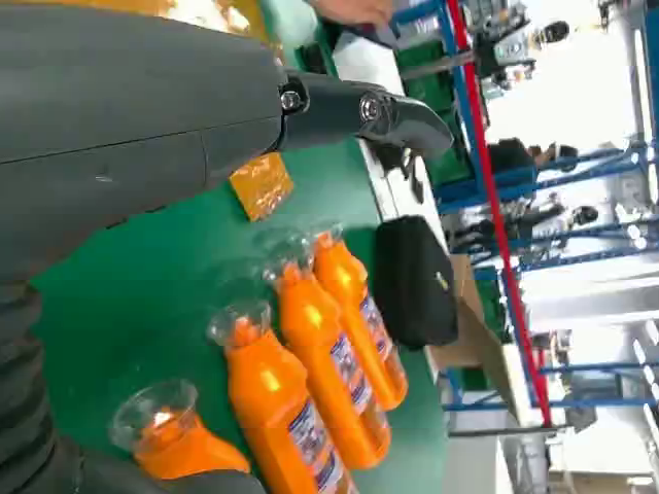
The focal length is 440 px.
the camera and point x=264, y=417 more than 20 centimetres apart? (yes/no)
yes

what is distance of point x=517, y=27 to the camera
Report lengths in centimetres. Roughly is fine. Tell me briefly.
Point x=517, y=27 appears at a camera distance of 376 centimetres.

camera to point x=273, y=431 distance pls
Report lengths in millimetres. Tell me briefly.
Point x=273, y=431 lies at roughly 417 millimetres from the camera.

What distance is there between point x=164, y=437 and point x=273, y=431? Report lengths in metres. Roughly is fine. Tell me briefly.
Going straight from point x=164, y=437 to point x=273, y=431 covers 0.13 metres.

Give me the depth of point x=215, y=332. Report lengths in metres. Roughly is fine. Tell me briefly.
Point x=215, y=332 sits 0.42 metres from the camera.

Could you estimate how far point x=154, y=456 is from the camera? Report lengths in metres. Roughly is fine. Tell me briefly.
The camera sees point x=154, y=456 at a depth of 0.31 metres.

